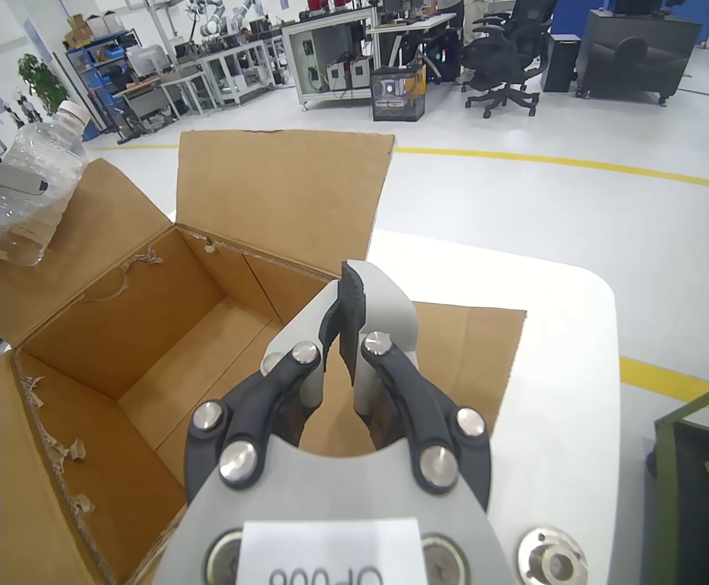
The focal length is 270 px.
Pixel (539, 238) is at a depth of 124.7 centimeters.
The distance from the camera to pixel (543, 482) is 22.6 centimeters.
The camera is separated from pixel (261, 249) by 28.0 centimeters.
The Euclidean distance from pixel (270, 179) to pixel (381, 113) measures 290.5 centimeters.
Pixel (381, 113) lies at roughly 263.0 centimeters from the camera.
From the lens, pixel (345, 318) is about 11.7 centimeters away.
